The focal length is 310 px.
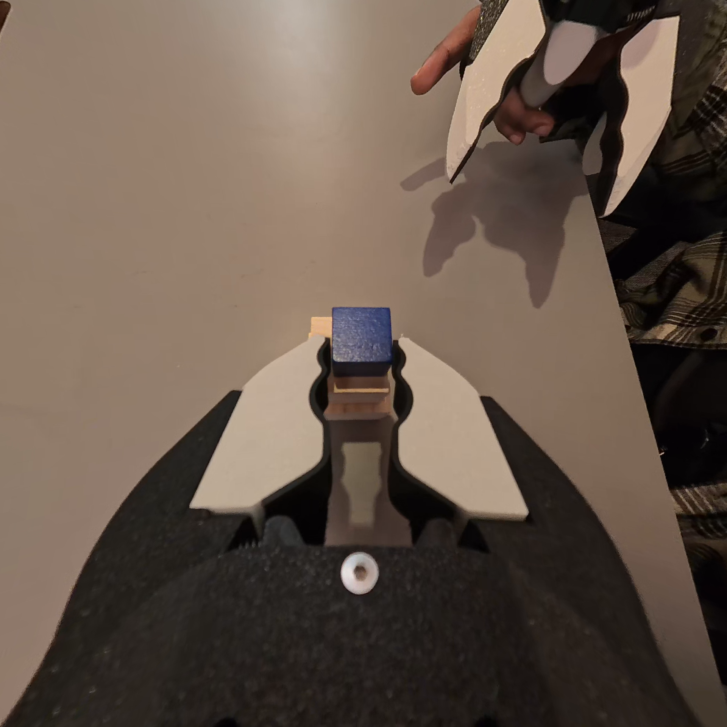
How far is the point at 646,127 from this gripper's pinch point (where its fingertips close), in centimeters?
19.6

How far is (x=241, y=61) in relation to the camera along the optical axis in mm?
314

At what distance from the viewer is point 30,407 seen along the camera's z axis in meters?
0.214

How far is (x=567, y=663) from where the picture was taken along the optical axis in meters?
0.041

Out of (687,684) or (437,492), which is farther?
(687,684)

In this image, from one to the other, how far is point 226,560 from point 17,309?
309mm

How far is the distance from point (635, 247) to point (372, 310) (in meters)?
0.536

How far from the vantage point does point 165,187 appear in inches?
10.58

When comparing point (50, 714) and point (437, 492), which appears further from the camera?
point (437, 492)

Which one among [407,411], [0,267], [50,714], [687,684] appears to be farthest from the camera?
[0,267]

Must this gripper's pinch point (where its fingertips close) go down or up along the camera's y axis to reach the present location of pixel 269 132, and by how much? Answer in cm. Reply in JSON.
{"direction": "up", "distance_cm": 21.3}

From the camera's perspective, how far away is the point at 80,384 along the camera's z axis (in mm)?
221

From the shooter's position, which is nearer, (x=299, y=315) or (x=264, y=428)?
(x=264, y=428)

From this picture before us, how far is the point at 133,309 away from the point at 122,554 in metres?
0.241

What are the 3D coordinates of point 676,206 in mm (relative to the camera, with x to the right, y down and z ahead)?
(366, -183, 357)

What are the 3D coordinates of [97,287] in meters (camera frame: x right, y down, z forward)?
(-0.210, -0.060, 0.241)

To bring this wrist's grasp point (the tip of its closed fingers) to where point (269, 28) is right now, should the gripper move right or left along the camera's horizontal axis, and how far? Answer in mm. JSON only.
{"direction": "left", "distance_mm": 101}

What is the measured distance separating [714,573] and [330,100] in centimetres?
55.0

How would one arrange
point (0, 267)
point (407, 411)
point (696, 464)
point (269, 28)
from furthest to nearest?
point (269, 28) > point (696, 464) > point (0, 267) > point (407, 411)

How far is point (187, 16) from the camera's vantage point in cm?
32.5

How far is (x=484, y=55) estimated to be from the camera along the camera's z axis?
16.8cm

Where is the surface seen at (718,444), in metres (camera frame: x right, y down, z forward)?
(0.295, 0.068, 0.254)

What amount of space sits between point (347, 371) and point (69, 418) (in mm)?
216

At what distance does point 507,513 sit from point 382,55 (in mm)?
455

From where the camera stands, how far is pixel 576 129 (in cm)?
26.8

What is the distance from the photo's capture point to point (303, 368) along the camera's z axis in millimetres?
104

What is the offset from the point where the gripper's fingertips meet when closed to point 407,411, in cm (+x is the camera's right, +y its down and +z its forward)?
(1.4, 2.4, -5.5)
